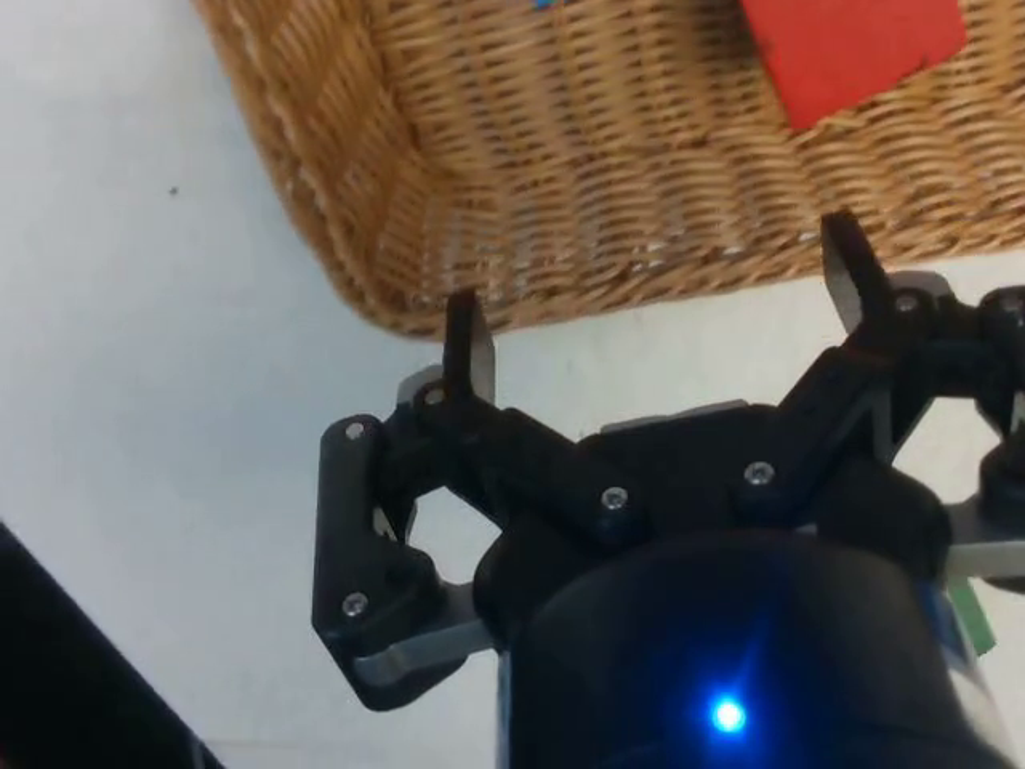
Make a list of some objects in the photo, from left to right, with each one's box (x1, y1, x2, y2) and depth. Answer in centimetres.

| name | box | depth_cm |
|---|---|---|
| brown wicker basket | [195, 0, 1025, 335] | 33.8 |
| red block | [742, 0, 966, 130] | 26.2 |

